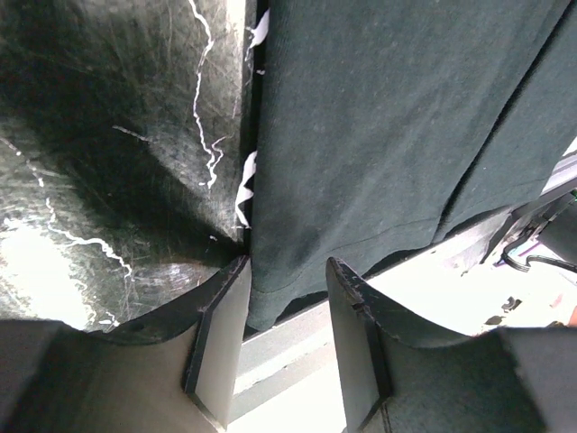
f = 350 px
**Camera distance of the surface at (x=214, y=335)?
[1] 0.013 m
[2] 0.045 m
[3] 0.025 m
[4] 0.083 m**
4

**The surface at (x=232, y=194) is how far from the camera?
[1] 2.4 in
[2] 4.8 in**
2

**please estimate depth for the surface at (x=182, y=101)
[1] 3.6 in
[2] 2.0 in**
1

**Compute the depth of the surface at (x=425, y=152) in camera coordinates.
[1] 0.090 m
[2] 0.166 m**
2

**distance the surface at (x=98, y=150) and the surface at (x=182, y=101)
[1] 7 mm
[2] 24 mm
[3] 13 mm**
2

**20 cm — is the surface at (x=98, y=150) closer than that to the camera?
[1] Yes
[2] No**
1

